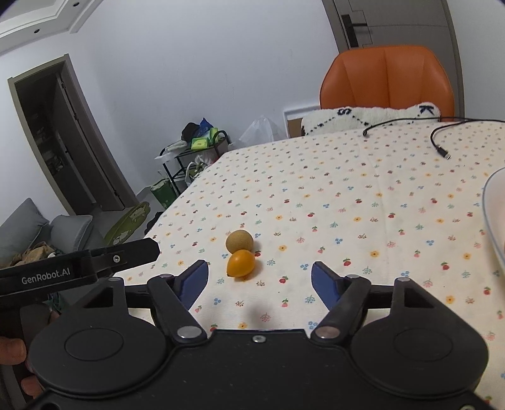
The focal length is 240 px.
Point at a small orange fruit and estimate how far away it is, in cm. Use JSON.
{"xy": [240, 262], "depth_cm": 20.8}
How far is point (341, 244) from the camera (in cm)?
20.9
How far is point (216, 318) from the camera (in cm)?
18.5
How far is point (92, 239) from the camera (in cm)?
120.7
